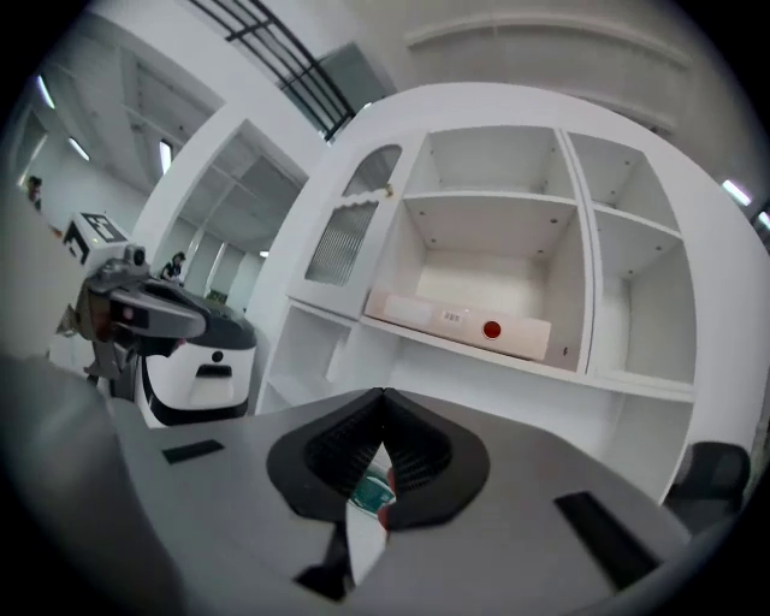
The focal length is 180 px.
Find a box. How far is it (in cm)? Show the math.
Position in the image: (463, 323)
Endpoints: (453, 341), (460, 305)
Size in pixels = √((460 - 453)² + (341 - 305)²) = 37 px
Actual size ≈ 5.5 cm
Distance = focal length · actual size / size in pixels = 180 · 5.5 / 37 = 26.8 cm
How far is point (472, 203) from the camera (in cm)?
34.7
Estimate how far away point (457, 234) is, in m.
0.463
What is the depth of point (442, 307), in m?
0.285
